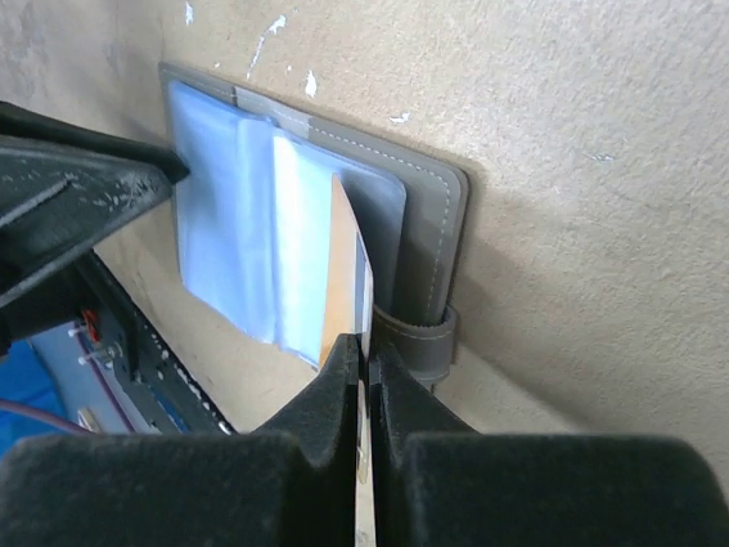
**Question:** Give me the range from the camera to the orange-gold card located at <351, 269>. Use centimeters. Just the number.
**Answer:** 14.4

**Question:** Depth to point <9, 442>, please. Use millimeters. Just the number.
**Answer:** 740

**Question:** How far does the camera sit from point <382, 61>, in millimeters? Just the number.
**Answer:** 135

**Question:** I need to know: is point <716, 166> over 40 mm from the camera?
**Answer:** yes

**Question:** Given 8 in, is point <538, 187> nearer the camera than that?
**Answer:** yes

